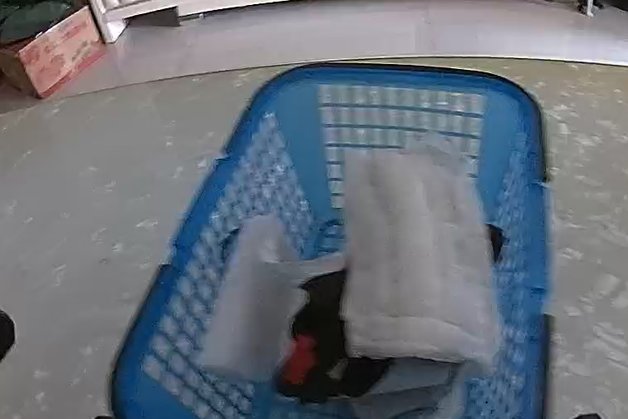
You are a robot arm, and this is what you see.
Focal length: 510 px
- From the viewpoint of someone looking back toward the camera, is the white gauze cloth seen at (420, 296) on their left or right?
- Left.
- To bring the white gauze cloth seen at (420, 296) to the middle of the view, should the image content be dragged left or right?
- Left.
